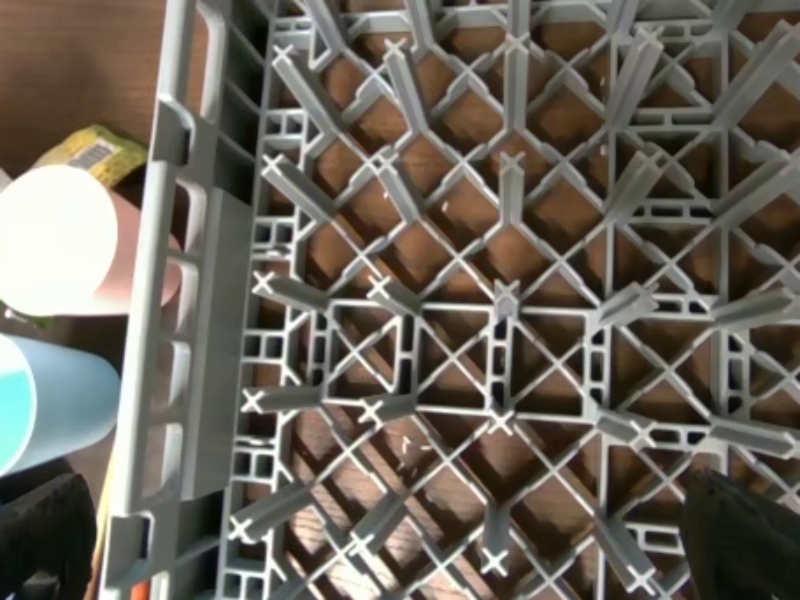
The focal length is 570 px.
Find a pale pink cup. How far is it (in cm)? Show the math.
Pixel: (65, 227)
Opposite edges: (61, 165), (61, 313)
Size in the image = 313 - 165 = 148 px
Actual size ~ 7.5 cm
Depth = focal length * actual size / size in the image = 570 * 7.5 / 148 = 28.9 cm
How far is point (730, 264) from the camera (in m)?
0.29
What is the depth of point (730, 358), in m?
0.28
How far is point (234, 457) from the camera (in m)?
0.32
